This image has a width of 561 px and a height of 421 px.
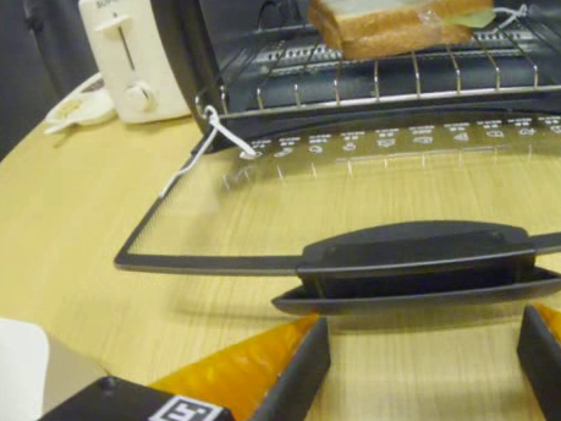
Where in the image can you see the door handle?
[421, 264]

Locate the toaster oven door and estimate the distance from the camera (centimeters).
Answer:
(414, 190), 20.8 centimeters

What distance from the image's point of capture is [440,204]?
0.193 metres

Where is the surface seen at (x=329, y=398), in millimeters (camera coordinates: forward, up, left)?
(141, -84, -12)

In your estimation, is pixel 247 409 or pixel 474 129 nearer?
pixel 247 409

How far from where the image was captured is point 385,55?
20.1 centimetres

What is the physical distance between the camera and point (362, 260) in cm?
12.8

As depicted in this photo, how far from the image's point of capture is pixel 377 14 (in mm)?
190

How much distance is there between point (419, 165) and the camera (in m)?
0.222

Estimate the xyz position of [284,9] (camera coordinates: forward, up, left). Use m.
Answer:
(0.381, 0.241, 0.012)

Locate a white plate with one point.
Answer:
(9, 375)

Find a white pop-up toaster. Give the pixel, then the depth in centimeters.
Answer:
[126,47], 31.3 centimeters

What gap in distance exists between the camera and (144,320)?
0.648 feet

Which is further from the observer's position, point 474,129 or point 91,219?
point 91,219

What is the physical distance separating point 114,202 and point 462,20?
279 millimetres

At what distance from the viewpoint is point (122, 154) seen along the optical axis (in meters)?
0.353

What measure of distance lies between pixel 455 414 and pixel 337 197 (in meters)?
0.142

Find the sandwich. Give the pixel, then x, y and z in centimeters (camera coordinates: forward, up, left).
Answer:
(401,14), at (18.7, 12.3, -5.9)

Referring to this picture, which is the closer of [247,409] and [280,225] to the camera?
[247,409]

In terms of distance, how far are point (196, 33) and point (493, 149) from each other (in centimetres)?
20.4

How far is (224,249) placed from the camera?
0.702 feet

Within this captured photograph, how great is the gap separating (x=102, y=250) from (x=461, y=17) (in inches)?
10.97
